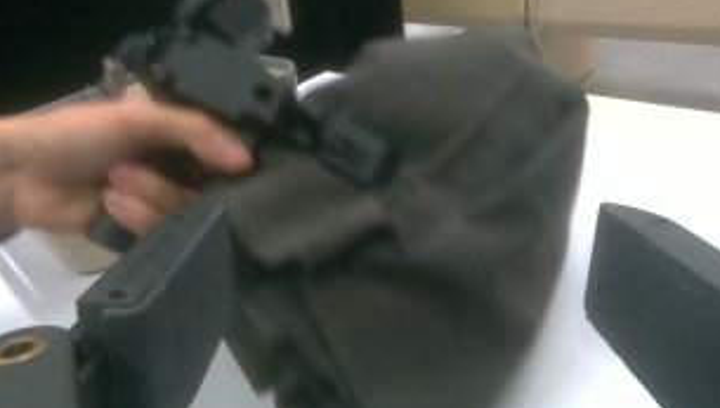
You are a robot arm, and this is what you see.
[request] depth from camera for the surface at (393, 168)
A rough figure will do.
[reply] 23 cm.
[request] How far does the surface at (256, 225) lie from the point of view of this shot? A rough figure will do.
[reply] 21 cm.
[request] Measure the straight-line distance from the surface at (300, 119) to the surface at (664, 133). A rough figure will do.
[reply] 37 cm.
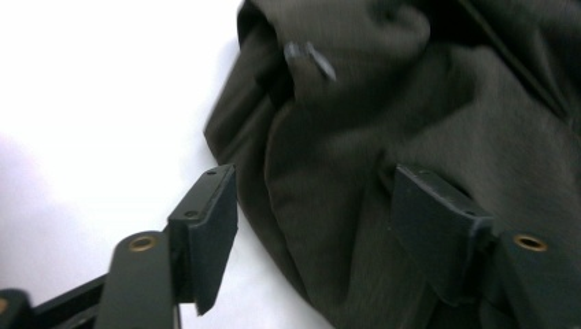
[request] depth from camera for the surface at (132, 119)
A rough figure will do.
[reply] 22 cm.
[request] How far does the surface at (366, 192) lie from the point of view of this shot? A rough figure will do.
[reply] 17 cm.
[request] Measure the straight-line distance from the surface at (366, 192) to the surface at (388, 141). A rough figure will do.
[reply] 3 cm.
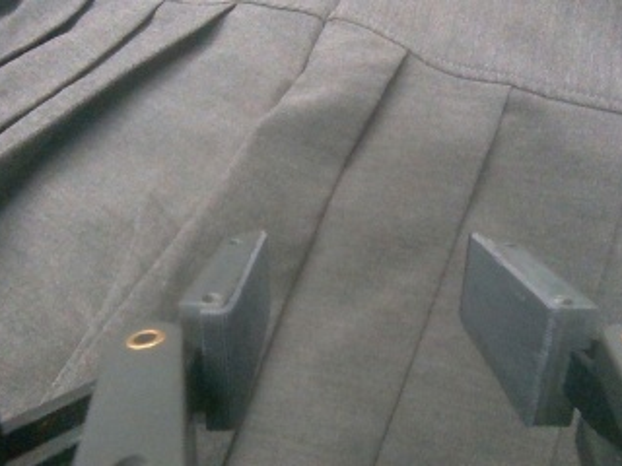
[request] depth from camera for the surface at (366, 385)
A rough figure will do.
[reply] 14 cm.
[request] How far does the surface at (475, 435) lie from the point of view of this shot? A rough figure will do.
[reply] 14 cm.
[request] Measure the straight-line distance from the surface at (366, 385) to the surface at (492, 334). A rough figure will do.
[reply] 7 cm.
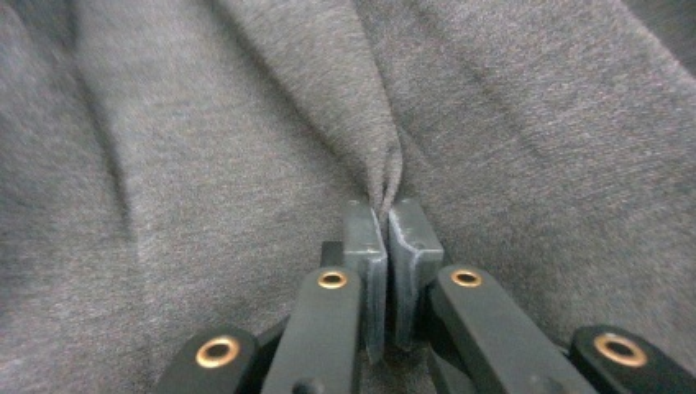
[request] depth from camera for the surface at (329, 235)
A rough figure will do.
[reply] 13 cm.
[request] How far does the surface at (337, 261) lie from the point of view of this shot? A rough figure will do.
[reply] 9 cm.
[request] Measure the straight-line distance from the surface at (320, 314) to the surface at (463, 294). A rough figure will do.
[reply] 3 cm.
